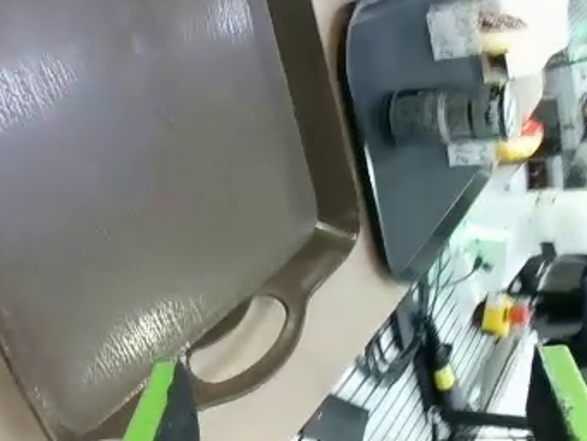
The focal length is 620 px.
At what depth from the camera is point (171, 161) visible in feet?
1.103

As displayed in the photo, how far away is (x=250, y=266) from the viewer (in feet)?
1.299

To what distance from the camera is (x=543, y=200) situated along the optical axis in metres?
1.025

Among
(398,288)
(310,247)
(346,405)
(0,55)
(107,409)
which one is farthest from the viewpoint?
(346,405)

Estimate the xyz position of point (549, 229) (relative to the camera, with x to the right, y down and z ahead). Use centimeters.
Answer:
(44.2, 1.9, 101.2)

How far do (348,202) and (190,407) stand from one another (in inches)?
13.37

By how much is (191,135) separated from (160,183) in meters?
0.036

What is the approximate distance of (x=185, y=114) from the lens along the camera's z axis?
0.342m

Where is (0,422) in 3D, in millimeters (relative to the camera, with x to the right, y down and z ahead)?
(-133, 92, 252)

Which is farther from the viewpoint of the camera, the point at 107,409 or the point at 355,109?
the point at 355,109

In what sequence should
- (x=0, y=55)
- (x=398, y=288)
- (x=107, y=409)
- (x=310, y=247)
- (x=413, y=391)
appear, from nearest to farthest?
1. (x=0, y=55)
2. (x=107, y=409)
3. (x=310, y=247)
4. (x=398, y=288)
5. (x=413, y=391)

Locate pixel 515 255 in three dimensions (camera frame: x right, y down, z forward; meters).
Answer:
(0.402, 0.066, 1.076)

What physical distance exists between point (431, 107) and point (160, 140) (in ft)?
0.890

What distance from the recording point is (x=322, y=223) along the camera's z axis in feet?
1.509

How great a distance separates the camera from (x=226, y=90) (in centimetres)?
37.1

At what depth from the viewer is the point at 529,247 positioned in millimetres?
1052

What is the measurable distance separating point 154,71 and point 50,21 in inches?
2.72

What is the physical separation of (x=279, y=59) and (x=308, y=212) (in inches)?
4.43

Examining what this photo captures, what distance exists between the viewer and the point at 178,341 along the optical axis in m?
0.345

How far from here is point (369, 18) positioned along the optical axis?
51.6cm

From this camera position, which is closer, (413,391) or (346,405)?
(346,405)

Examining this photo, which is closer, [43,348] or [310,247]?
[43,348]

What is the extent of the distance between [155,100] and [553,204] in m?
0.867
